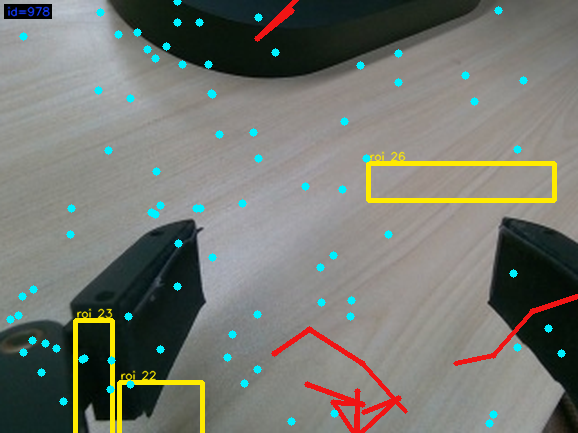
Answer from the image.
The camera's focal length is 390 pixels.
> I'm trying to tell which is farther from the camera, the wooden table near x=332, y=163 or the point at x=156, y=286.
The wooden table near x=332, y=163.
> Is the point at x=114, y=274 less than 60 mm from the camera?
No.
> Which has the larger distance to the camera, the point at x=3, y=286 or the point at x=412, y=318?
The point at x=412, y=318.
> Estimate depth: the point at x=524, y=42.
Around 279 mm.
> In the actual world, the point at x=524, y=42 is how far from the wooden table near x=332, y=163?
Around 210 mm.
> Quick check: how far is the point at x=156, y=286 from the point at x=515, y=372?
Around 143 mm.
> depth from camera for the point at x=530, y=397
Around 144 mm.
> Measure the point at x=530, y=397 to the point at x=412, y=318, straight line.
Around 53 mm.
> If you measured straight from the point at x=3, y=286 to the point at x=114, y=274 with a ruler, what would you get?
Around 80 mm.
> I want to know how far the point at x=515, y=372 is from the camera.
Around 148 mm.
